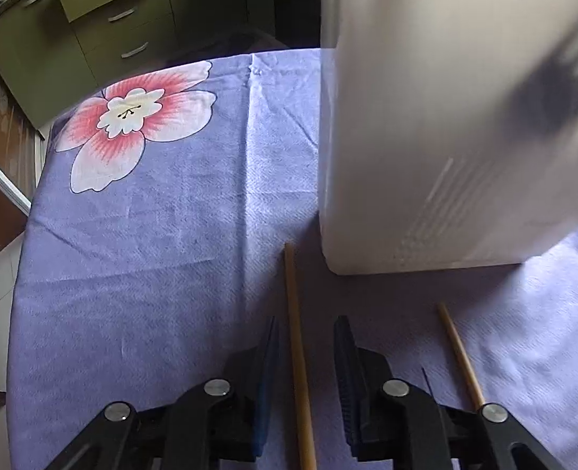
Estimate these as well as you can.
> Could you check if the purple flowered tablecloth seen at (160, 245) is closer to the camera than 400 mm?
yes
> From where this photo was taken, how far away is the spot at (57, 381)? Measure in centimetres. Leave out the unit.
14.2
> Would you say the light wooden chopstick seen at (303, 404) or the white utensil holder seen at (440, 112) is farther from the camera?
light wooden chopstick
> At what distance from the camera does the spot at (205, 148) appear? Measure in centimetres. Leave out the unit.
21.8
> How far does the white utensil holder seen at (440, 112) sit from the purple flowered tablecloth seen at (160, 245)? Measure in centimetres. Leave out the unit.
16.5
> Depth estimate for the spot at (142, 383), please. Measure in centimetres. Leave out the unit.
14.4
